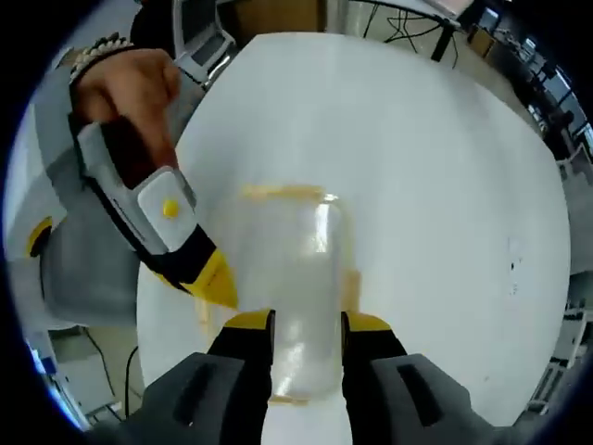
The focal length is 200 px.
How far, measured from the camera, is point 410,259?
0.198 meters

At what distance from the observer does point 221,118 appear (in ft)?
0.828

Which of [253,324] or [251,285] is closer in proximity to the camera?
[253,324]

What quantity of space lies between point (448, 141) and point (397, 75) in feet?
0.555

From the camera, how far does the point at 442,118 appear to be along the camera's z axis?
240mm

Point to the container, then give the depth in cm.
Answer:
(296, 269), 20.4 cm

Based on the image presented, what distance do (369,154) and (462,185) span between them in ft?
0.501

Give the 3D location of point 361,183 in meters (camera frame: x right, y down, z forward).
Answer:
(0.067, -0.050, 0.220)

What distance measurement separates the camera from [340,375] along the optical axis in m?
0.176

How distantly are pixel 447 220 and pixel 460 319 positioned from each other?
0.136 metres

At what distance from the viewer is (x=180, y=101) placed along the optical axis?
0.250 m

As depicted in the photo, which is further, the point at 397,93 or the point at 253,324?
the point at 397,93

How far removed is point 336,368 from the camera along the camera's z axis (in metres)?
0.178

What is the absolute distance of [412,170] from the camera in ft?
0.722

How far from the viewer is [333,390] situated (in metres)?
0.171

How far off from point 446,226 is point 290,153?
219 millimetres

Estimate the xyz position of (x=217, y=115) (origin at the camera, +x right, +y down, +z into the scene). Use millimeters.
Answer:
(-138, -176, 254)
